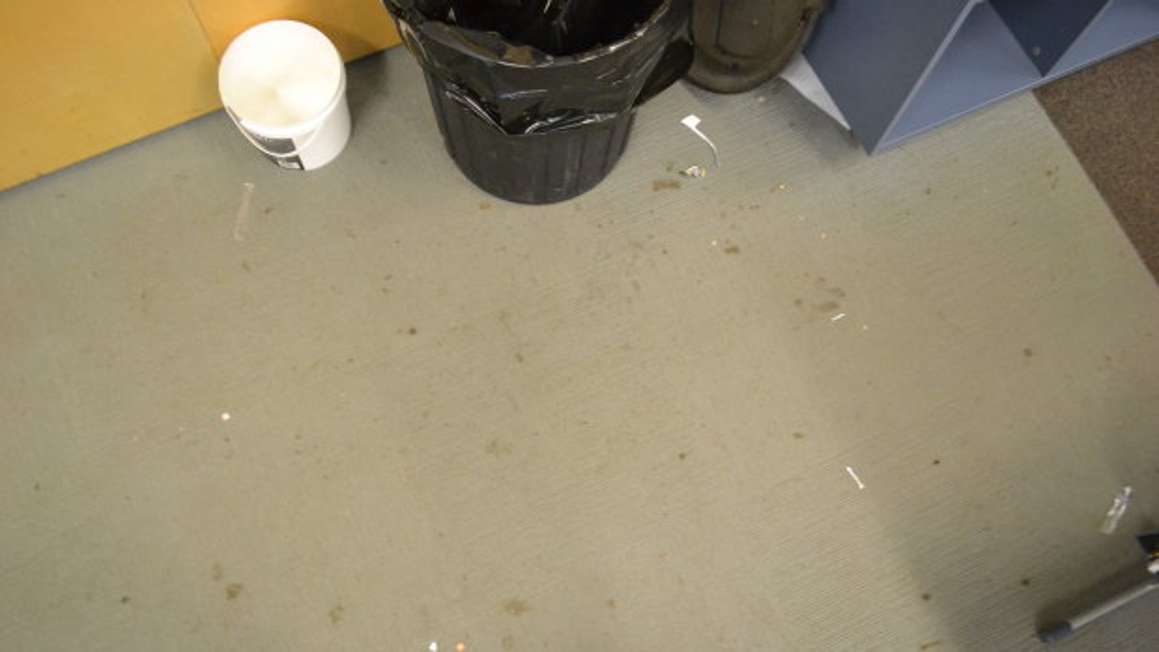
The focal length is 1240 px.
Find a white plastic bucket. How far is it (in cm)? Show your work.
Location: (286, 94)
Edge pixels: (253, 27), (322, 165)
Size in the image = sqrt((322 - 253)^2 + (165 - 27)^2) = 154 px
Physical size: about 28.5 cm
Distance from the camera = focal length * physical size / size in the image = 1240 * 28.5 / 154 = 229.5 cm
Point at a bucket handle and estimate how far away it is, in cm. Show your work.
Location: (262, 148)
Edge pixels: (227, 114), (309, 146)
Size in the image = sqrt((309 - 227)^2 + (146 - 114)^2) = 88 px
Physical size: about 16.4 cm
Distance from the camera = focal length * physical size / size in the image = 1240 * 16.4 / 88 = 231.1 cm
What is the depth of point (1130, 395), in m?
2.355
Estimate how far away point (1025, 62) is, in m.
2.446
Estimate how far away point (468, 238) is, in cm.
240.2
